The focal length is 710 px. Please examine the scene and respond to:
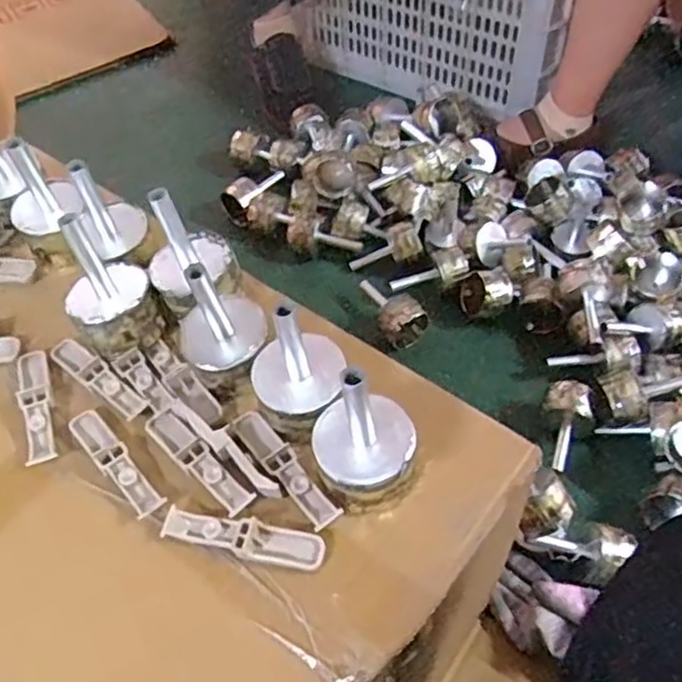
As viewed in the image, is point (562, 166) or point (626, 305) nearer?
point (626, 305)

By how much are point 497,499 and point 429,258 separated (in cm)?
60.4

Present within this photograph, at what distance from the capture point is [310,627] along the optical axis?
405mm

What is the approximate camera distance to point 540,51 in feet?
3.765

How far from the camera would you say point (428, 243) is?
3.433 feet

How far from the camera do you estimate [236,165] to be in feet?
3.933

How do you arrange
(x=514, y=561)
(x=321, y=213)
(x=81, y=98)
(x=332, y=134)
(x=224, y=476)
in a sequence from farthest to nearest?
(x=81, y=98)
(x=332, y=134)
(x=321, y=213)
(x=514, y=561)
(x=224, y=476)

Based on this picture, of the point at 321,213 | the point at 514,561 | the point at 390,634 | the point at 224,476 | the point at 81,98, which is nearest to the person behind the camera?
the point at 390,634

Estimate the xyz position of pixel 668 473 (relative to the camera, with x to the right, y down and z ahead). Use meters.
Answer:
(0.365, 0.147, 0.795)

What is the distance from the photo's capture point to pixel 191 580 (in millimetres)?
430

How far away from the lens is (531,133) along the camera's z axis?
1.182 m

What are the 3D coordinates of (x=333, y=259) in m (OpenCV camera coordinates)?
(-0.010, -0.121, 1.059)

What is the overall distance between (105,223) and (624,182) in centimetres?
81.3

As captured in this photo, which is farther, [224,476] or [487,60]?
[487,60]

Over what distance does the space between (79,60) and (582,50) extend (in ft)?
3.266

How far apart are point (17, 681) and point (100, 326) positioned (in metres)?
0.224

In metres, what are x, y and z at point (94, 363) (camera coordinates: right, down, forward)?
(-0.180, 0.017, 0.522)

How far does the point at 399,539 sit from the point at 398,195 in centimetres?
73.2

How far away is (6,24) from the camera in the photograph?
5.213 feet

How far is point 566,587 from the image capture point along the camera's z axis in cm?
70.7

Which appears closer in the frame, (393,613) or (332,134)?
(393,613)

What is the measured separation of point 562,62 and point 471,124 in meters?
0.165

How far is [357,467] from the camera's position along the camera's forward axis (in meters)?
0.429
